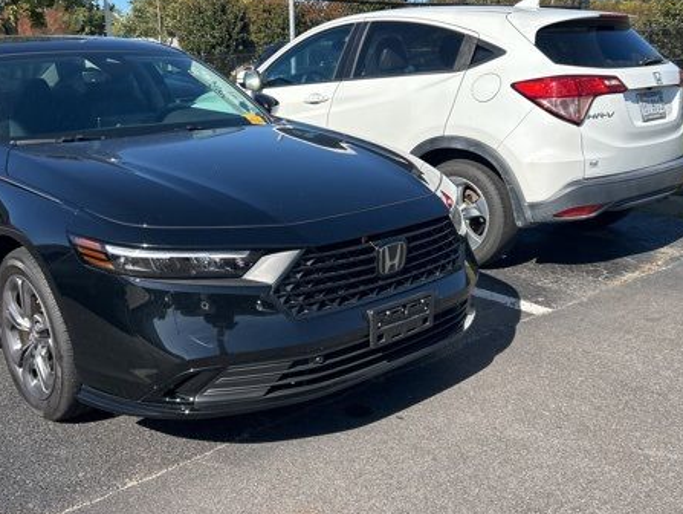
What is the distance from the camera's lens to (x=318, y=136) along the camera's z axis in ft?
13.2

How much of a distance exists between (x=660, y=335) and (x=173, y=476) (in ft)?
9.01

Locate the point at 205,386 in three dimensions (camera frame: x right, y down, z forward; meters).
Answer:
(-0.48, 0.46, 2.71)

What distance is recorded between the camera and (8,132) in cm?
352

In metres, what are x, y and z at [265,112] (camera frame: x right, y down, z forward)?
(-0.46, -0.87, 4.55)

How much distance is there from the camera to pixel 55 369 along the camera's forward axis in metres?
3.04

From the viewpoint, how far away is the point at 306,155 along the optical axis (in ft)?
11.7

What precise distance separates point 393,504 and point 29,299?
1.71 metres

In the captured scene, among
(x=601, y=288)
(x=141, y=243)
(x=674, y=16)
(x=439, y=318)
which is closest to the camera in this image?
(x=141, y=243)

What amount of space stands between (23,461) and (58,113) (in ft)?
5.51

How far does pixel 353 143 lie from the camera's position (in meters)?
3.97

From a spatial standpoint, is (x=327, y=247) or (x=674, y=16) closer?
(x=327, y=247)

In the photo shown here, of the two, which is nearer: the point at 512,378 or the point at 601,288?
the point at 512,378

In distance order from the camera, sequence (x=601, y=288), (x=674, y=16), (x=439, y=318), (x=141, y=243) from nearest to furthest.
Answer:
(x=141, y=243) < (x=439, y=318) < (x=601, y=288) < (x=674, y=16)

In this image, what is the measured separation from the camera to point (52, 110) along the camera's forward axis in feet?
12.1

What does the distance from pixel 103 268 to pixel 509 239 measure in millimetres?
3188

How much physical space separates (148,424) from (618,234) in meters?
4.44

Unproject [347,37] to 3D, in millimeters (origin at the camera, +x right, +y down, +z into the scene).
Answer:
(49, -1759, 6101)

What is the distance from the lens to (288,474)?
293 cm

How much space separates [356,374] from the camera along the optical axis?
9.63ft

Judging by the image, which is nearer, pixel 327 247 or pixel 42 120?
pixel 327 247

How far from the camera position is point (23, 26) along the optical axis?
79.3 feet

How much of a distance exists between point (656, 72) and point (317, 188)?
10.4 ft
